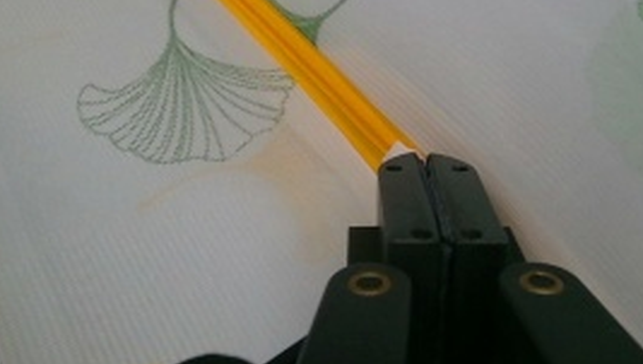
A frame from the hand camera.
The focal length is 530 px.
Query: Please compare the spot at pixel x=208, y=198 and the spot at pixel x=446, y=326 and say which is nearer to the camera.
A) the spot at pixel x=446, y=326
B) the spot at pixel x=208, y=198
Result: A
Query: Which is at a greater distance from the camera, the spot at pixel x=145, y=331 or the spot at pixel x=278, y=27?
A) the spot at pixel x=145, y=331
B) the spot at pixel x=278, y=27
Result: B
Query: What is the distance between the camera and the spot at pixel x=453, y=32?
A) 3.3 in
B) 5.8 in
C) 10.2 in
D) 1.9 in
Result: B
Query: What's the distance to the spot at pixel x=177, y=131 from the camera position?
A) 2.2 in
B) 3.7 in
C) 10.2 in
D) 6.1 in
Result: D
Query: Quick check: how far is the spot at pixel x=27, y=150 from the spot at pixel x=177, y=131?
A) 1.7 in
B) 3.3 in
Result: A
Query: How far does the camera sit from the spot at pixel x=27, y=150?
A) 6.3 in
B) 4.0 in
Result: A
